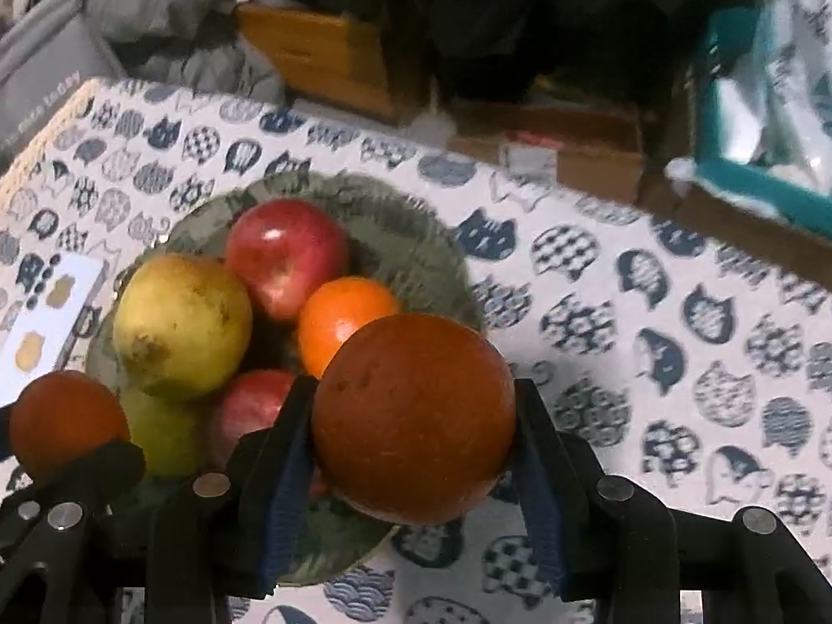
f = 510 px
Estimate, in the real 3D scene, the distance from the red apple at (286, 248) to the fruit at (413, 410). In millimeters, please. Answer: 194 mm
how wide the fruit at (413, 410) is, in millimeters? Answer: 40 mm
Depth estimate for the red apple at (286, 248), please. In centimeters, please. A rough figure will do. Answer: 27 cm
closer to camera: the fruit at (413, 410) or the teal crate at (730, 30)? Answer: the fruit
